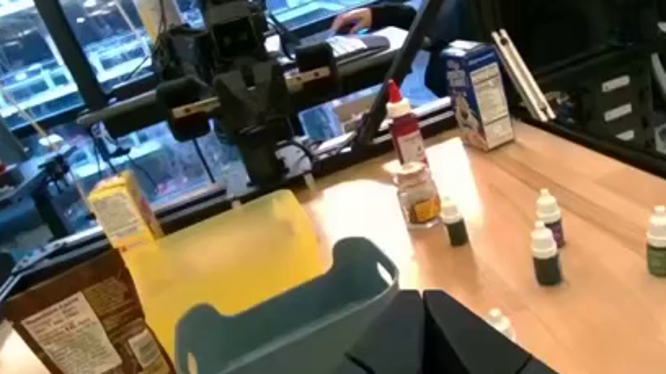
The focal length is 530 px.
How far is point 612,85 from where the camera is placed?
2.590ft

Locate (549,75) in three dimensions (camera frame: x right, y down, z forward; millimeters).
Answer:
(324, -166, 780)

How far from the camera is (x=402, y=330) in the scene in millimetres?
82

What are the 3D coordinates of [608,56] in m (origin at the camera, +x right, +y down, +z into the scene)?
(0.417, -0.198, 0.784)

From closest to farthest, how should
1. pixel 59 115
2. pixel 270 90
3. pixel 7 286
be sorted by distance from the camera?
pixel 270 90, pixel 7 286, pixel 59 115

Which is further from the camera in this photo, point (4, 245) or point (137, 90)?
point (4, 245)

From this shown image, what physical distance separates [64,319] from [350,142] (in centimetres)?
50.5

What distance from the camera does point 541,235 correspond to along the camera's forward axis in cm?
36.5

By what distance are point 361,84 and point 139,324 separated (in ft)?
2.911

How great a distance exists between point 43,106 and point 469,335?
11.715ft

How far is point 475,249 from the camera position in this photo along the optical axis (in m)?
0.455

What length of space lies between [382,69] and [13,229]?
1994 mm

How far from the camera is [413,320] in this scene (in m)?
0.086

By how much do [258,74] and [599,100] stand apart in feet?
1.757

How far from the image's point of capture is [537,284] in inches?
14.98

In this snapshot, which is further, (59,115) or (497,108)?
(59,115)

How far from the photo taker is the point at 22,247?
258.3cm

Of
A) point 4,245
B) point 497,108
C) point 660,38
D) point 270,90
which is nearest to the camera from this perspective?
point 270,90

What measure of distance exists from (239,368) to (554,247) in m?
0.230

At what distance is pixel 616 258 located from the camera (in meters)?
0.378

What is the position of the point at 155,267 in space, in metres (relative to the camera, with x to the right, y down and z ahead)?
(-0.177, 0.081, 0.540)

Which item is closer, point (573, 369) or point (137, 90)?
point (573, 369)

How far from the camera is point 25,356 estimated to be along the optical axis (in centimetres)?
55.2
